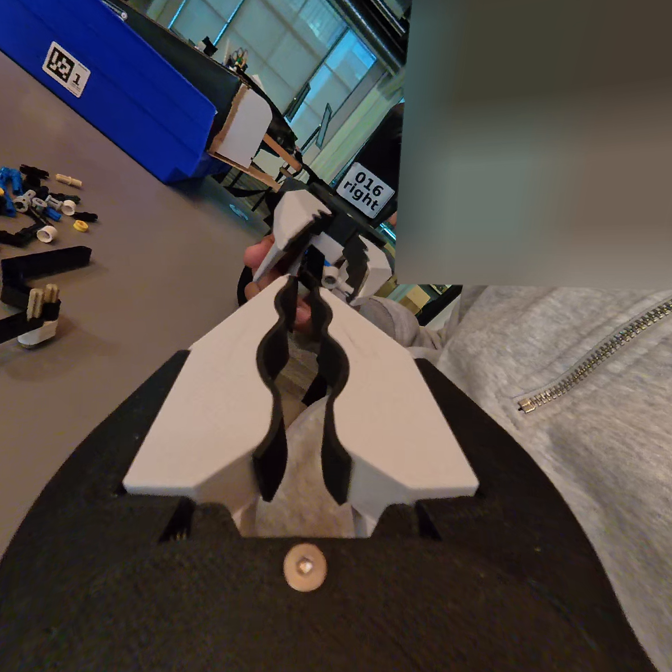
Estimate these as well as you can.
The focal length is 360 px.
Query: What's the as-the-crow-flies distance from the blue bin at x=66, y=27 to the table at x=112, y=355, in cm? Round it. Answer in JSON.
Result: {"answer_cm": 37}
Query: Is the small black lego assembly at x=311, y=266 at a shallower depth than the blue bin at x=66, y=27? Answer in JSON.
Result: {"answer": true}
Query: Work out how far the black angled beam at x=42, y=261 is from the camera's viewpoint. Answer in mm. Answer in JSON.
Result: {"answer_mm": 166}
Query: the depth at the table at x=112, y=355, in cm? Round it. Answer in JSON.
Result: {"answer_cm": 17}
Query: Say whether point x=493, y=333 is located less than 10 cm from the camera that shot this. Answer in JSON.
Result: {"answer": false}
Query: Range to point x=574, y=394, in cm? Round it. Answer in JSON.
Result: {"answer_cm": 18}
